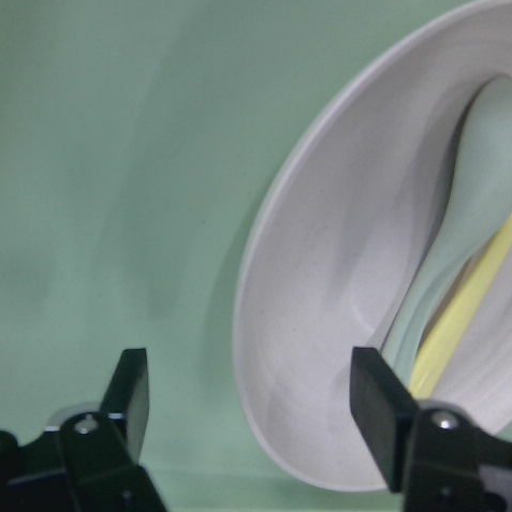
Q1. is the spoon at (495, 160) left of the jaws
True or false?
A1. False

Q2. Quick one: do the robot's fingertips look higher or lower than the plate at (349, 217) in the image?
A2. Lower

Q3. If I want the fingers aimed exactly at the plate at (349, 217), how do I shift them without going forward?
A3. 3.9 cm to the right, then 4.5 cm up

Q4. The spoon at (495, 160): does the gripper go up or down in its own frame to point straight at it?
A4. Up

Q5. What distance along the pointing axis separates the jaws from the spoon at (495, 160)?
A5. Around 4.2 cm

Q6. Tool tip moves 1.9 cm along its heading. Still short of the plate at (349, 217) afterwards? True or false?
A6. True

